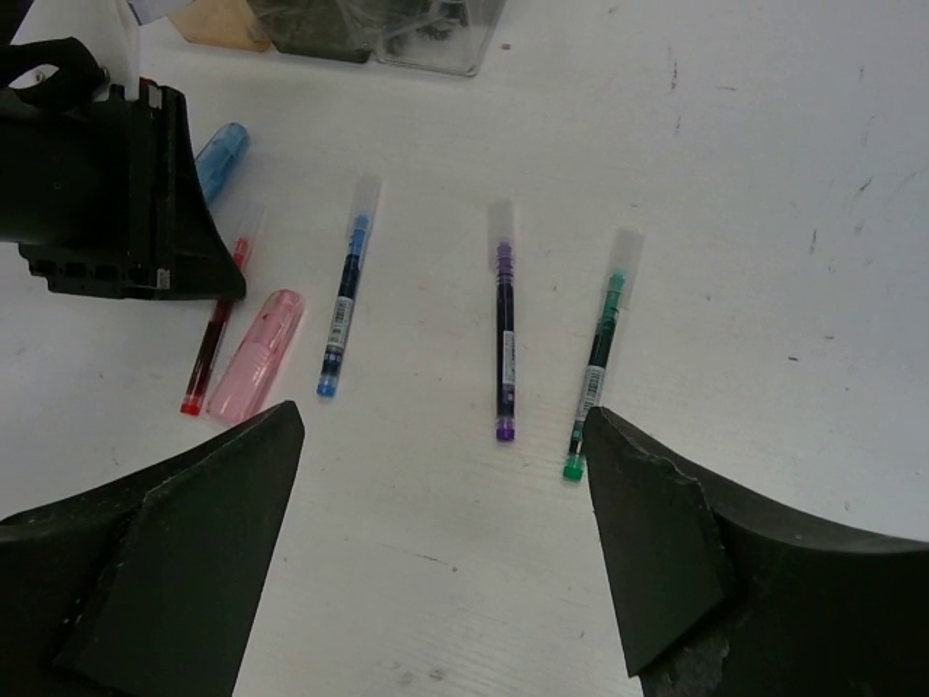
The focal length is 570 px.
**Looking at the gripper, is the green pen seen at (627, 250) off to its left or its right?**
Easy: right.

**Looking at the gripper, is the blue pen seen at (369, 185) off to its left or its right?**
Easy: left.

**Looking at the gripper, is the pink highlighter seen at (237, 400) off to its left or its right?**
Easy: left.

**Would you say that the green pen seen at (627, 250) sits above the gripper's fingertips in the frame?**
Yes.

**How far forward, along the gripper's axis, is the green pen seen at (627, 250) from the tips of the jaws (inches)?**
6.6 in.

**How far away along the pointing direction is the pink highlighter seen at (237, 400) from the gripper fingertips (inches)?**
About 3.9 in.

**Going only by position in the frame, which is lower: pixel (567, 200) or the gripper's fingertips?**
The gripper's fingertips are lower in the frame.

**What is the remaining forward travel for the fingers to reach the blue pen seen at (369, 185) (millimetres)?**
Still 231 mm.

